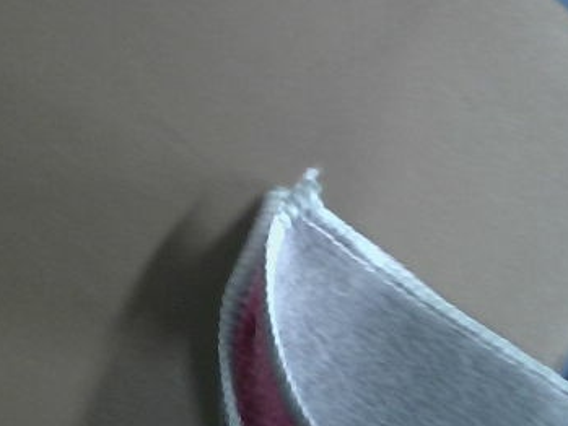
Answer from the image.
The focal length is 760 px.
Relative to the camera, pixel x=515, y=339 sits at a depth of 0.218 m.
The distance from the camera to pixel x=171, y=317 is 0.195 m.
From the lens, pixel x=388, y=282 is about 0.211 m away.
